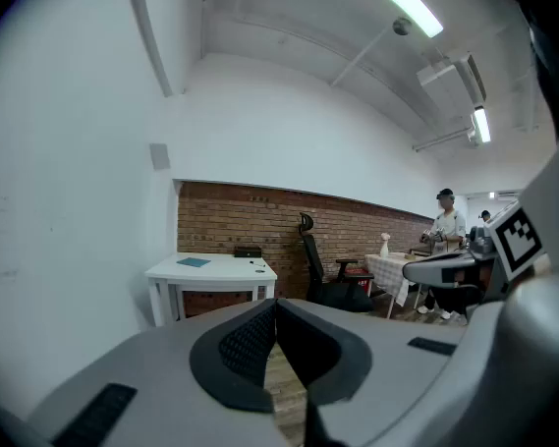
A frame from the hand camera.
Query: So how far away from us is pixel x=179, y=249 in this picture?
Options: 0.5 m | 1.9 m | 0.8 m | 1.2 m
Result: 1.2 m
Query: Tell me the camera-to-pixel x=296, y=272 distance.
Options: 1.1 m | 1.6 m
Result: 1.6 m
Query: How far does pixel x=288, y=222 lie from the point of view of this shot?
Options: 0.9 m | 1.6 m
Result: 1.6 m
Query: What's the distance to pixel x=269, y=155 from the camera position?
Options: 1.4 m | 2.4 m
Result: 1.4 m
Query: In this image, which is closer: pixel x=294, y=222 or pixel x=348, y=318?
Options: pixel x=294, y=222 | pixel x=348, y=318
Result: pixel x=348, y=318
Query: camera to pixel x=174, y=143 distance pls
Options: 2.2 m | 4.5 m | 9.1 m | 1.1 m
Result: 1.1 m
